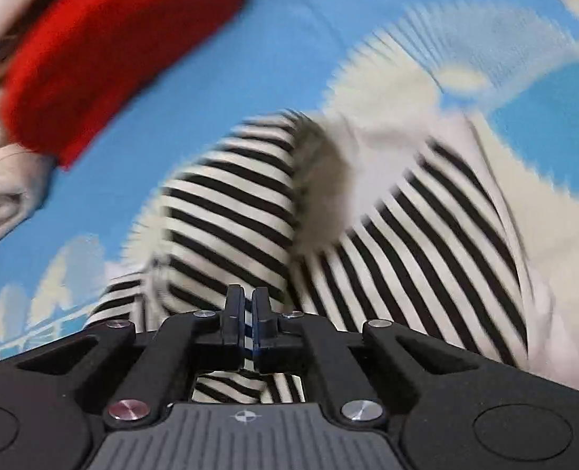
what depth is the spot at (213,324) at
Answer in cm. approximately 10.2 cm
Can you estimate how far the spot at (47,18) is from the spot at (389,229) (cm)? approximately 77.5 cm
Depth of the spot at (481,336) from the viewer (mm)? approximately 221 mm
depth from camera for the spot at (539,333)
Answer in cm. approximately 20.0 cm
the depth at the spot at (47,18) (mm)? approximately 598 mm
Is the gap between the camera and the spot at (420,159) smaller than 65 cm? yes
